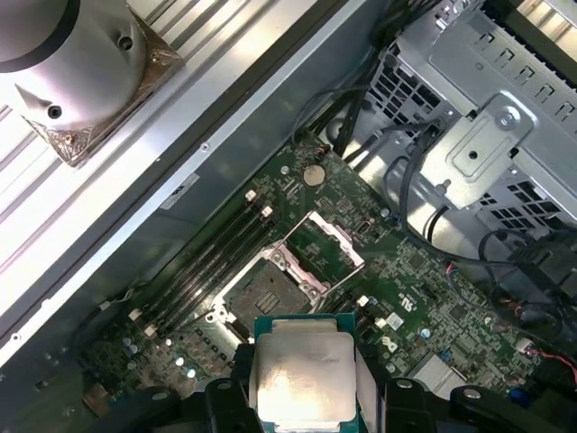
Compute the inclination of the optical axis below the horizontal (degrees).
84 degrees
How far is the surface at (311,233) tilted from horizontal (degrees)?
2 degrees
